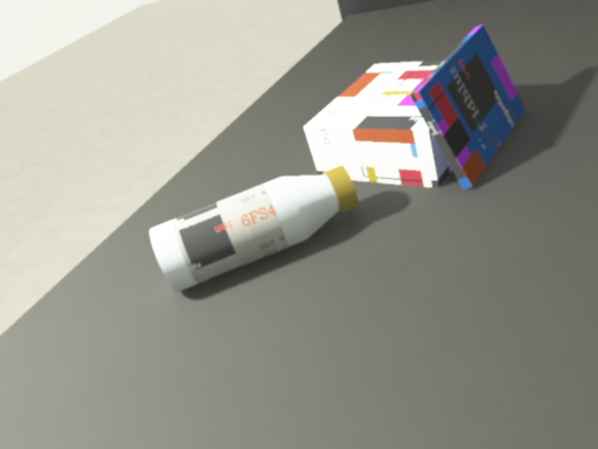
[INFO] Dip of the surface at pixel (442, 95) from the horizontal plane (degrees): 69°
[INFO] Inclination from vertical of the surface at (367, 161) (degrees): 0°
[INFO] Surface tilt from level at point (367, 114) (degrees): 0°
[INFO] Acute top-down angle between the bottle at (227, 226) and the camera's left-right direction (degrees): 15°
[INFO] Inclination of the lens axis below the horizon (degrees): 32°
